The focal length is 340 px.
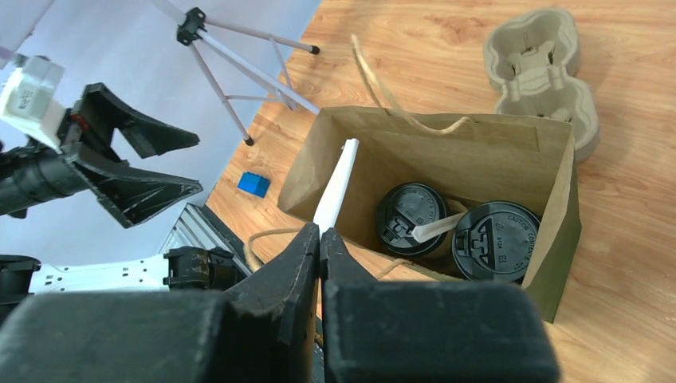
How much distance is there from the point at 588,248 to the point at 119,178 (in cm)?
50.9

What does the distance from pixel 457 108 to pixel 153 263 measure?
57.6cm

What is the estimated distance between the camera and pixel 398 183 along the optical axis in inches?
17.48

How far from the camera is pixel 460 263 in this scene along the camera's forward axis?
13.14 inches

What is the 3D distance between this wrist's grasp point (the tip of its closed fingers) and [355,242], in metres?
0.26

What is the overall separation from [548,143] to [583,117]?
195mm

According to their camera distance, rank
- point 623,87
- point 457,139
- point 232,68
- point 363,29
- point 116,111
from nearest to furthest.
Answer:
1. point 457,139
2. point 116,111
3. point 623,87
4. point 363,29
5. point 232,68

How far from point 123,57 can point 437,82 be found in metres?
0.62

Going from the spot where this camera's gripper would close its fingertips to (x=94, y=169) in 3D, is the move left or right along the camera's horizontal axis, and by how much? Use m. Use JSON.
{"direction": "left", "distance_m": 0.207}

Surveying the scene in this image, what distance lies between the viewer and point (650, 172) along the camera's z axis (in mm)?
384

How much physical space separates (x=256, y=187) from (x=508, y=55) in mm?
521

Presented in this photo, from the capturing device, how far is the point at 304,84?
31.57 inches

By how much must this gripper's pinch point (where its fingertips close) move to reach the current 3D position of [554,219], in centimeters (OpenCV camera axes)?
(13.6, 0.0, 5.2)

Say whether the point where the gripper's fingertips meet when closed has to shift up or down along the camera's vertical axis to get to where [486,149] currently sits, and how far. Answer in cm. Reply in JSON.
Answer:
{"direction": "up", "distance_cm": 5.1}

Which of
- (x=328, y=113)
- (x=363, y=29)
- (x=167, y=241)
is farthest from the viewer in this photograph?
(x=167, y=241)

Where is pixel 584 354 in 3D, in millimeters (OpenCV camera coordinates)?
(270, 178, 365)

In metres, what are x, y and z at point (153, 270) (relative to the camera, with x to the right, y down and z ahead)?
(-0.311, 0.140, 0.584)

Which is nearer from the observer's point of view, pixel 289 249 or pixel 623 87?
pixel 289 249

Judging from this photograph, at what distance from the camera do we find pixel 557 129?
215 millimetres

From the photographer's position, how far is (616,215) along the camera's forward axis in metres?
0.39

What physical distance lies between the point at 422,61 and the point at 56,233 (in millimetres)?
845

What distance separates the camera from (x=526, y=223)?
1.027ft

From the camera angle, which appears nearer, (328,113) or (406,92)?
(328,113)

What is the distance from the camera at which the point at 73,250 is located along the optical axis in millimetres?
775

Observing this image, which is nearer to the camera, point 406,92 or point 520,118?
point 520,118

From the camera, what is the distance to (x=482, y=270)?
0.32m

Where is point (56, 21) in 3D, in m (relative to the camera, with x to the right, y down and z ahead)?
(-0.497, -0.299, 0.605)
